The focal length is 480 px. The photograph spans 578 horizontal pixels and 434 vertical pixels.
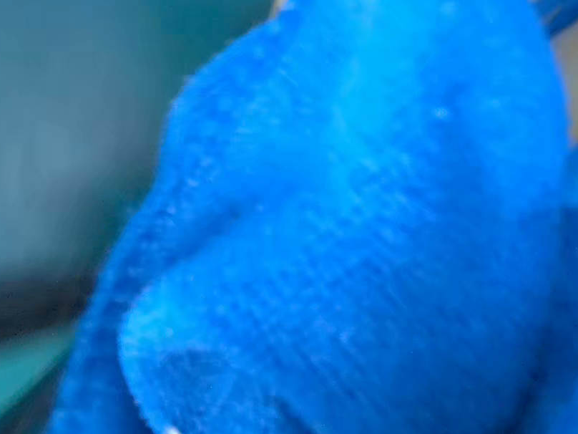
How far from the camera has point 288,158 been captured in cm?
6.7

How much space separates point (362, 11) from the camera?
63mm

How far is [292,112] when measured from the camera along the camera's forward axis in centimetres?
6.7

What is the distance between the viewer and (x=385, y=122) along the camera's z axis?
6.0 cm

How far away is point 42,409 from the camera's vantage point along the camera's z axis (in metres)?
0.088

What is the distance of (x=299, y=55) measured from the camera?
0.067 meters

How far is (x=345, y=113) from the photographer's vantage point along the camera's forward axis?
63 millimetres

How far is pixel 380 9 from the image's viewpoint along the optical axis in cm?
6.2
